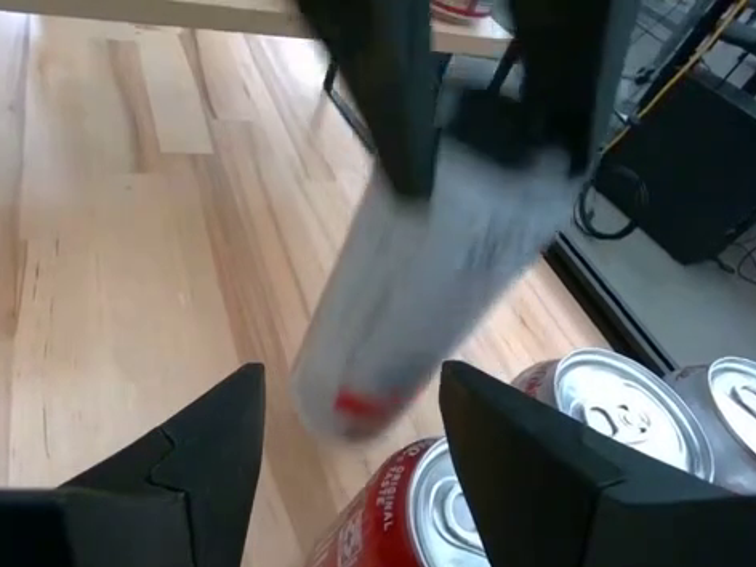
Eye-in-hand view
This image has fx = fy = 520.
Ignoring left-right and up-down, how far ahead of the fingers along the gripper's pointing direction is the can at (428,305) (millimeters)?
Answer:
22 mm.
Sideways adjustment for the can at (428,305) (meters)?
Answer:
0.018 m to the right.
